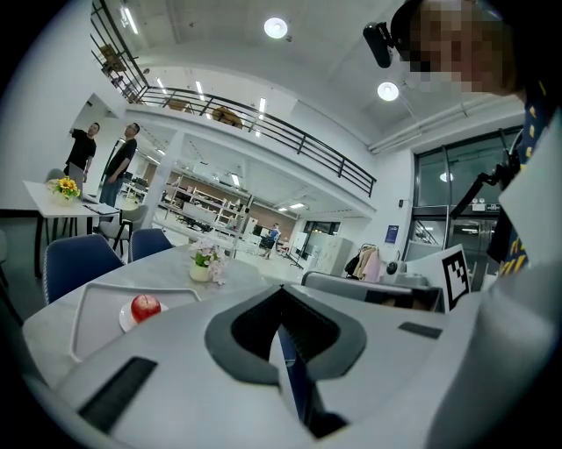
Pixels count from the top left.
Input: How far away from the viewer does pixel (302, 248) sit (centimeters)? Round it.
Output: 557 cm.
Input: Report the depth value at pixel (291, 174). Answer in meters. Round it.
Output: 2.87 m.
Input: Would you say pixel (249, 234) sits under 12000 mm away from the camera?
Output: Yes.
